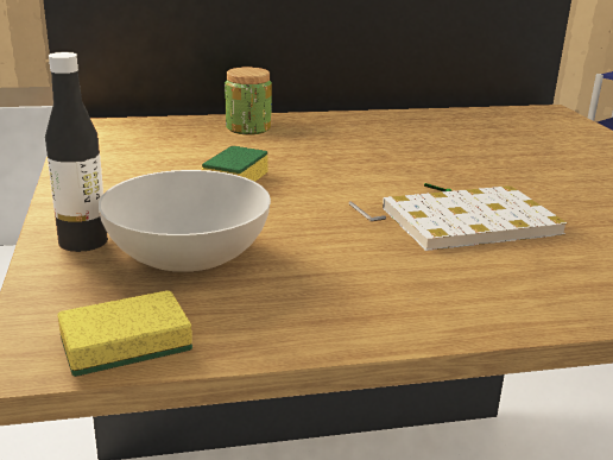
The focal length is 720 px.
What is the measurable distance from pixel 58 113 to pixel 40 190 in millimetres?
268

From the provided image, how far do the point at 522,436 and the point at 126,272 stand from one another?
1449mm

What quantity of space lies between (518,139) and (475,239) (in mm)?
489

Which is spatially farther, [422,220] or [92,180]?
[422,220]

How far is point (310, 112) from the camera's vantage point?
147.5 cm

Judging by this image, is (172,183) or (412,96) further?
(412,96)

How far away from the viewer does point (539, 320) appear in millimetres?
766

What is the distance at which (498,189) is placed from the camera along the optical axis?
1063 millimetres

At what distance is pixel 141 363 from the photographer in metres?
0.673

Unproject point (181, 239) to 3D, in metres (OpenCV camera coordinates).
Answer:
(-0.132, 0.010, 0.762)

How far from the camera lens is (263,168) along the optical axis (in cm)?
112.4

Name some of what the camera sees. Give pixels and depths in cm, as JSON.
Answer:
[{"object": "jar", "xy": [248, 100], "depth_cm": 129.2}, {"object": "bowl", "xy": [184, 214], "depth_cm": 93.5}, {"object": "book", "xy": [472, 218], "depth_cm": 96.5}, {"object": "sponge", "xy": [124, 332], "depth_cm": 66.7}]

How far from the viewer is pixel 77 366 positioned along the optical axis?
0.647 m

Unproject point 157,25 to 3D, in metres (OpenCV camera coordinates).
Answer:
(-0.288, -0.395, 1.395)

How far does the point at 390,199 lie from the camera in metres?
1.017

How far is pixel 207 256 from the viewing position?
785mm

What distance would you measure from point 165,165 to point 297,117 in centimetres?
36.9

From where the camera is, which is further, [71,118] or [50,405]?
[71,118]
